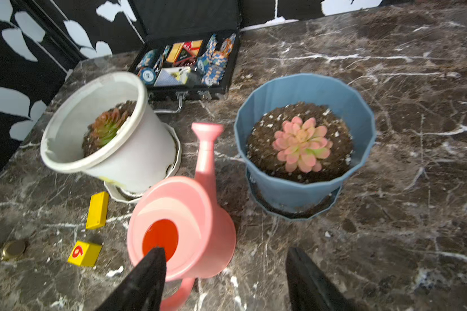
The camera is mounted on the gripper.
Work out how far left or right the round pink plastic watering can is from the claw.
0.045 m left
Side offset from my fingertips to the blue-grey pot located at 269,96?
0.061 m right
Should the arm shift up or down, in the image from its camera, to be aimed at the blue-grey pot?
up
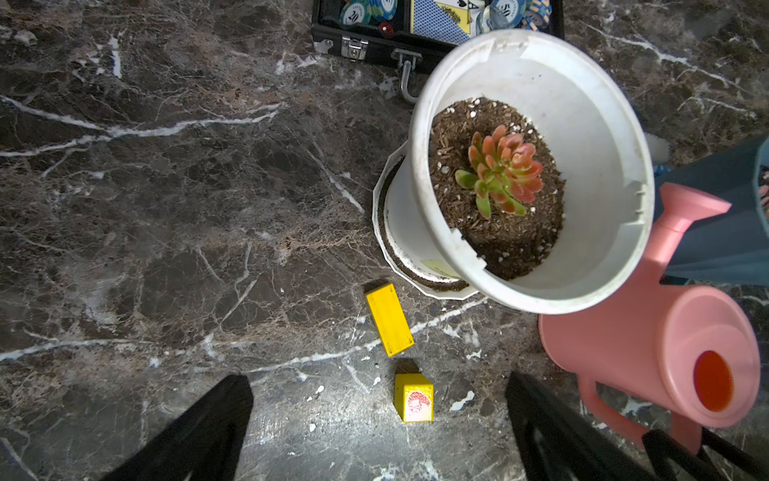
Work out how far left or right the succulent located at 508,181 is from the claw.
0.092 m right
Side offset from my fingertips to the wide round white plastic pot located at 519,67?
0.099 m right
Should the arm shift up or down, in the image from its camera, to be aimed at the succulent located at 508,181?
up
